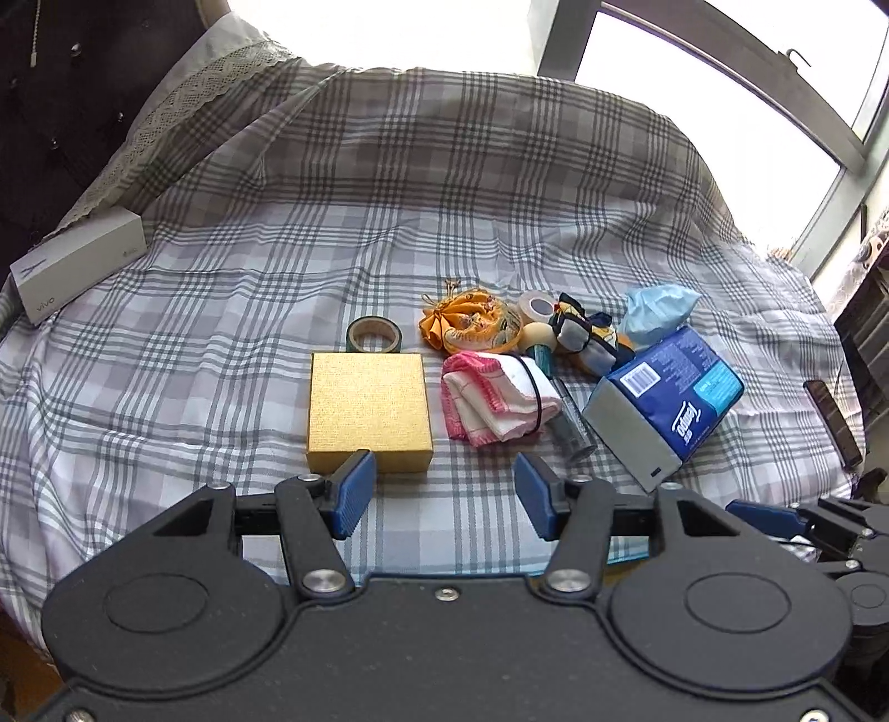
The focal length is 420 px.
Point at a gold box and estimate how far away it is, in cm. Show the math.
Location: (365, 399)
Opposite edges: (309, 413), (428, 413)
Apparent size = 428 - 309 = 119 px
Actual size ≈ 8.5 cm
Distance from the camera = focal length × actual size / apparent size = 420 × 8.5 / 119 = 30.0 cm
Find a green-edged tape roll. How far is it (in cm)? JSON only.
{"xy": [368, 324], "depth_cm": 37.5}
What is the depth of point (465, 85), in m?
0.47
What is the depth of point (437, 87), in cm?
46.8
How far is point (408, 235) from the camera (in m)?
0.49
